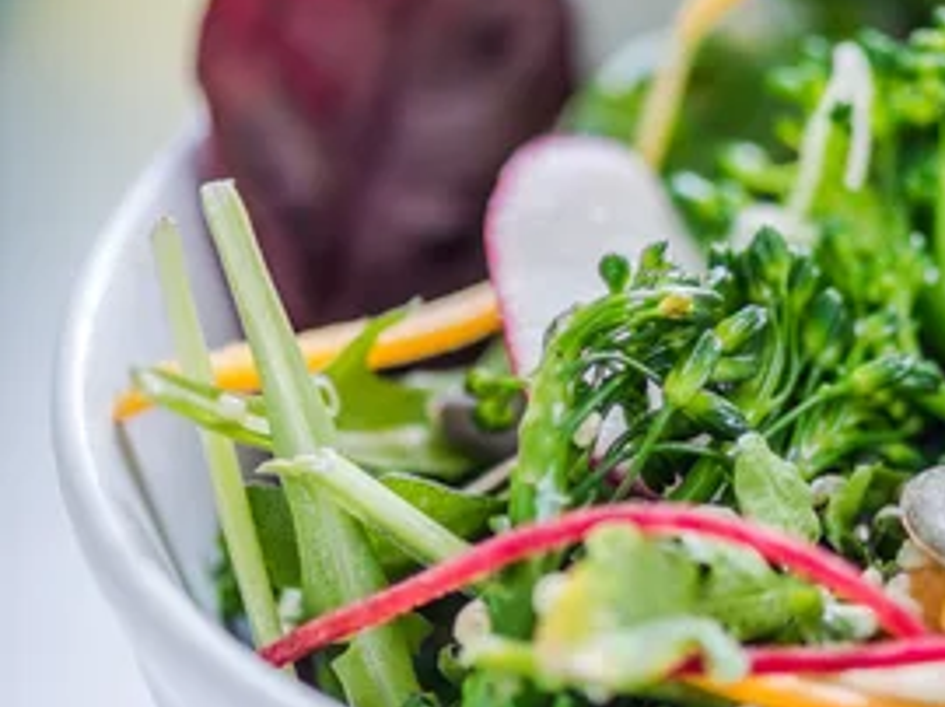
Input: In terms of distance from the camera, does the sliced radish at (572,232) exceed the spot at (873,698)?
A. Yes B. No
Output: A
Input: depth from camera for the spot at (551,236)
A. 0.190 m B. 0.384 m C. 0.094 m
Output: B
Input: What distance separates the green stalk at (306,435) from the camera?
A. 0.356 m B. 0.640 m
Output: A
